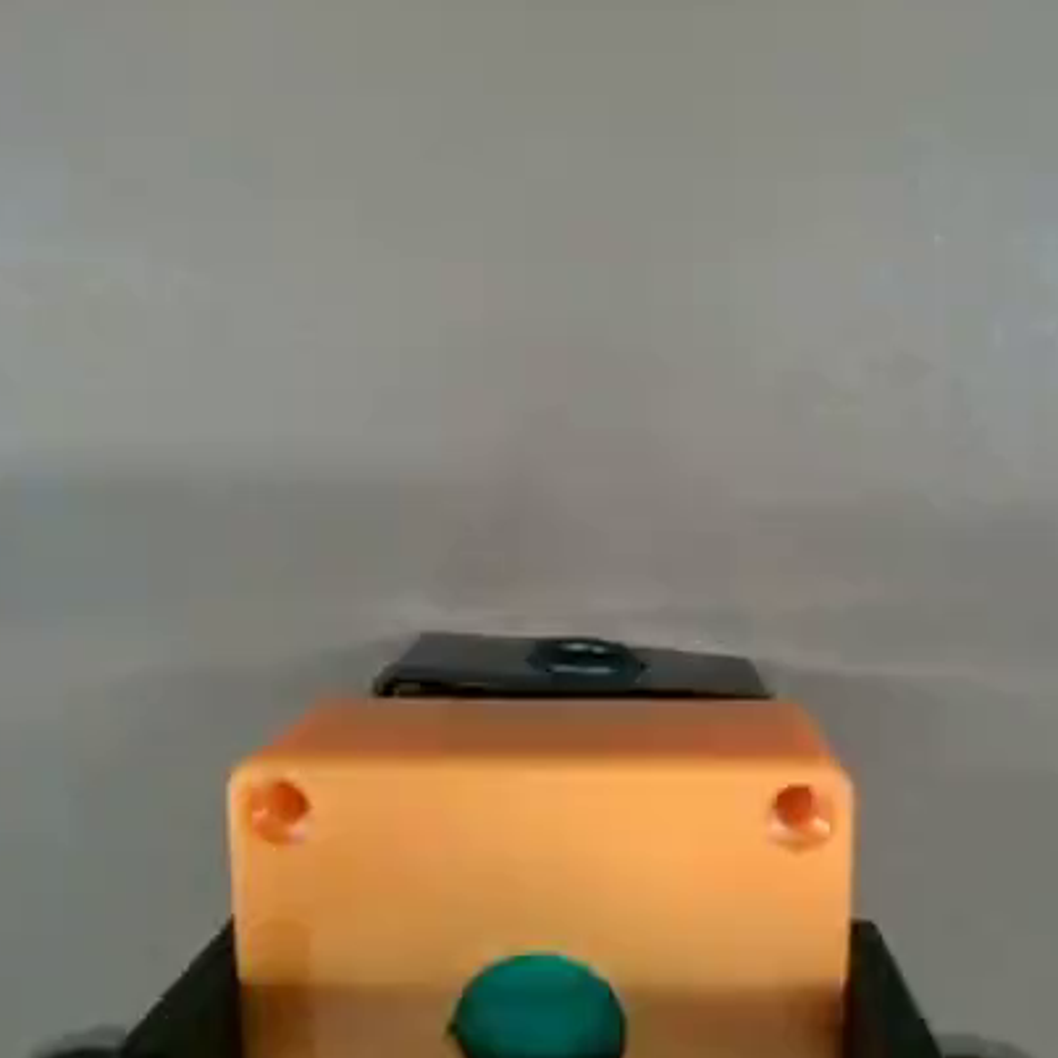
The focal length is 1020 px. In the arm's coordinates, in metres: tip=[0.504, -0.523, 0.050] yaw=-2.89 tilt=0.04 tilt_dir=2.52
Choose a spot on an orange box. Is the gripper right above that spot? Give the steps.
Orange box: at (402, 888)
Where the gripper would land: (559, 943)
Error right in the image ≈ -0.018 m
Error up in the image ≈ 0.022 m
Image right, in the arm's axes = (cos(yaw), sin(yaw)) = (cos(-2.89), sin(-2.89)) = (-0.969, -0.249)
Image up, in the arm's axes = (-sin(yaw), cos(yaw)) = (0.249, -0.969)
Move = error right · image right + error up · image up = -0.018 · (-0.969, -0.249) + 0.022 · (0.249, -0.969) = (0.023, -0.017) m
Target = tip + move = (0.504, -0.523) + (0.023, -0.017) = (0.527, -0.540) m
Length of the move = √(0.023² + (-0.017)²) = 0.029 m
Lined up (within 0.02 m)? 0.029 ≥ 0.02, so no
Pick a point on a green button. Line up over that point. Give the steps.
Green button: at (536, 1027)
Where the gripper would land: (559, 943)
Error right in the image ≈ -0.002 m
Error up in the image ≈ 0.004 m
Image right, in the arm's axes = (cos(yaw), sin(yaw)) = (cos(-2.89), sin(-2.89)) = (-0.969, -0.249)
Image up, in the arm's axes = (-sin(yaw), cos(yaw)) = (0.249, -0.969)
Move = error right · image right + error up · image up = -0.002 · (-0.969, -0.249) + 0.004 · (0.249, -0.969) = (0.003, -0.003) m
Target = tip + move = (0.504, -0.523) + (0.003, -0.003) = (0.507, -0.526) m
Length of the move = √(0.003² + (-0.003)²) = 0.004 m
Lined up already (within 0.02 m)? 0.004 < 0.02, so yes
